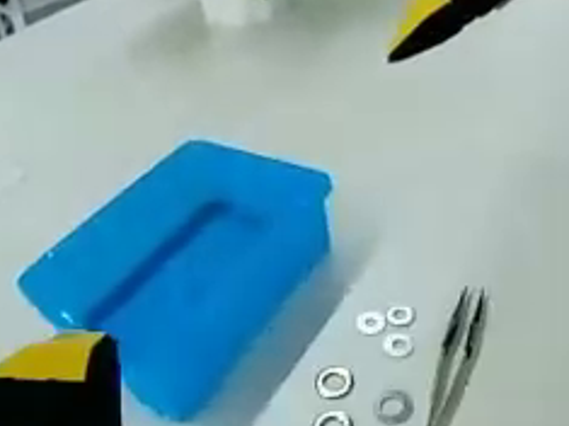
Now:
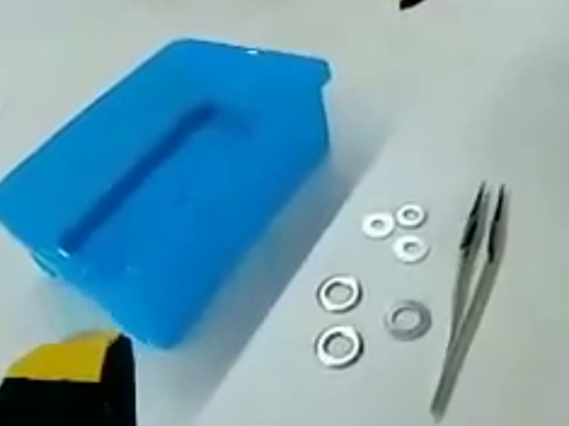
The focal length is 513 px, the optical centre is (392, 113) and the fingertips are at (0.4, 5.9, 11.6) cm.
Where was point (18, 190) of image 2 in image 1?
[44, 273]
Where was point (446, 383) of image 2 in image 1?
out of view
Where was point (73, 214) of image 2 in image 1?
[94, 296]
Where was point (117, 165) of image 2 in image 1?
[134, 253]
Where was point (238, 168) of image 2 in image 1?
[244, 262]
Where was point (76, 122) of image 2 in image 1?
[97, 216]
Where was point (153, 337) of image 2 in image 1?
[168, 410]
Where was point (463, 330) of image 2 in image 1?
[441, 417]
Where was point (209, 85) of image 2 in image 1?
[220, 185]
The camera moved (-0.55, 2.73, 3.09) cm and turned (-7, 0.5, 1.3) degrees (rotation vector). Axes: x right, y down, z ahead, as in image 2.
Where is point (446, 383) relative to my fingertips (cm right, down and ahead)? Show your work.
In image 1: out of view, so can't triangulate
Depth ≈ 17.4 cm
Right of the camera ≈ 2.0 cm
Down from the camera ≈ 10.2 cm
Offset = (right, down, depth) − fingertips = (2.0, 10.2, 17.4) − (0.4, 5.9, 11.6) = (1.6, 4.3, 5.8) cm
Between the fingers? no
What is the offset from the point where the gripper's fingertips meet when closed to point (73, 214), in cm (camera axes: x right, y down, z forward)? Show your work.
In image 1: (94, 296)
Lens distortion: too large to triangulate
Depth ≈ 24.5 cm
Right of the camera ≈ -18.0 cm
Down from the camera ≈ 5.7 cm
Offset = (right, down, depth) − fingertips = (-18.0, 5.7, 24.5) − (0.4, 5.9, 11.6) = (-18.4, -0.2, 12.9) cm
Between the fingers? no
